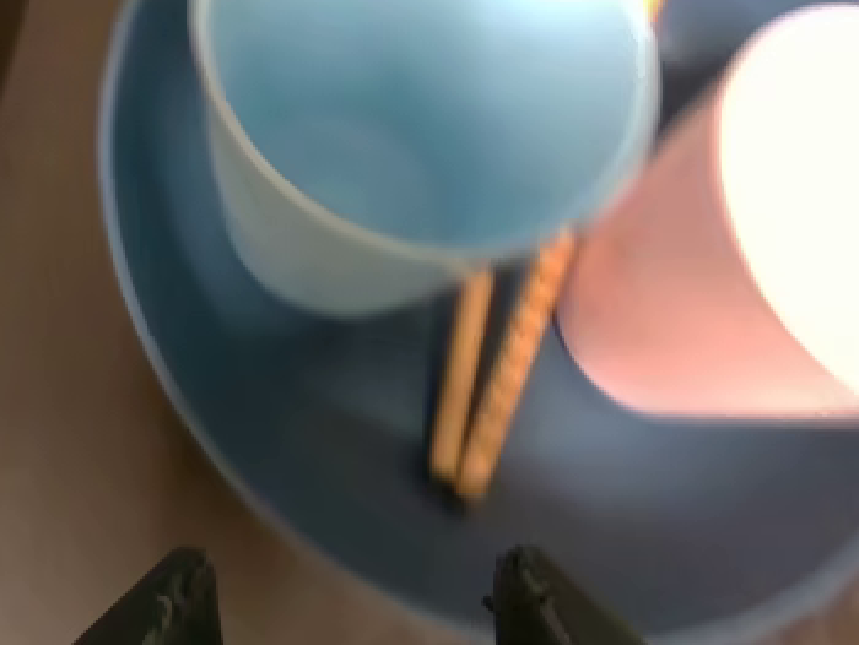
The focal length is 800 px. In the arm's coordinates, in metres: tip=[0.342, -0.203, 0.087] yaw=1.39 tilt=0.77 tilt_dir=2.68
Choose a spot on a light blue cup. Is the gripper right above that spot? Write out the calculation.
Light blue cup: at (384, 197)
Where the gripper would land: (237, 560)
Offset right in the image ~ 0.030 m
Offset up in the image ~ 0.086 m
Image right, in the arm's axes = (cos(yaw), sin(yaw)) = (cos(1.39), sin(1.39)) = (0.180, 0.984)
Image up, in the arm's axes = (-sin(yaw), cos(yaw)) = (-0.984, 0.180)
Move = offset right * image right + offset up * image up = 0.030 * (0.180, 0.984) + 0.086 * (-0.984, 0.180) = (-0.079, 0.045) m
Target = tip + move = (0.342, -0.203) + (-0.079, 0.045) = (0.263, -0.158) m
Distance to move = sqrt((-0.079)**2 + 0.045**2) = 0.091 m
Lined up (within 0.02 m)? 0.091 >= 0.02, so no
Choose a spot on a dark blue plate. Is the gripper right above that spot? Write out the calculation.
Dark blue plate: at (712, 523)
Where the gripper would land: (237, 560)
Offset right in the image ~ 0.103 m
Offset up in the image ~ 0.010 m
Image right, in the arm's axes = (cos(yaw), sin(yaw)) = (cos(1.39), sin(1.39)) = (0.180, 0.984)
Image up, in the arm's axes = (-sin(yaw), cos(yaw)) = (-0.984, 0.180)
Move = offset right * image right + offset up * image up = 0.103 * (0.180, 0.984) + 0.010 * (-0.984, 0.180) = (0.009, 0.103) m
Target = tip + move = (0.342, -0.203) + (0.009, 0.103) = (0.351, -0.100) m
Distance to move = sqrt(0.009**2 + 0.103**2) = 0.103 m
Lined up (within 0.02 m)? 0.103 >= 0.02, so no
